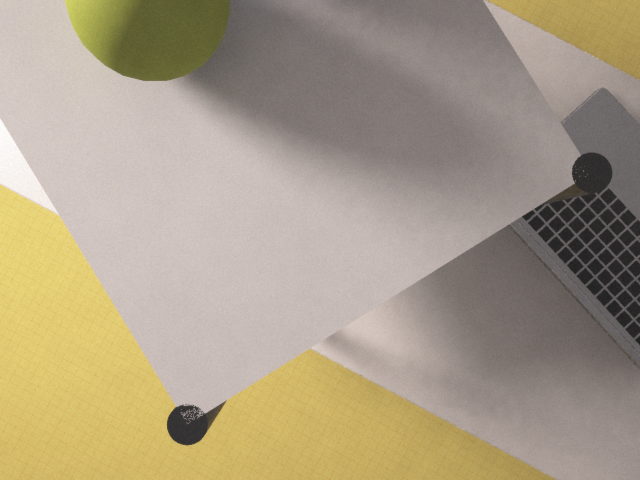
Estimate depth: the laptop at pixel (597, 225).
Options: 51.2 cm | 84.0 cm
84.0 cm

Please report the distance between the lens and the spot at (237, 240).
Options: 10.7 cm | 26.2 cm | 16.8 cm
26.2 cm

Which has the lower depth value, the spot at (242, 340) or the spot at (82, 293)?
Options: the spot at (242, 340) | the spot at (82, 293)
the spot at (242, 340)

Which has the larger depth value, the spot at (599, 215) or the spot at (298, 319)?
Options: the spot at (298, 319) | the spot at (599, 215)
the spot at (599, 215)

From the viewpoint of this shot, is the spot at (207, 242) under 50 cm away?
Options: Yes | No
Yes

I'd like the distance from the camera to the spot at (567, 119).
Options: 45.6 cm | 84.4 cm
84.4 cm

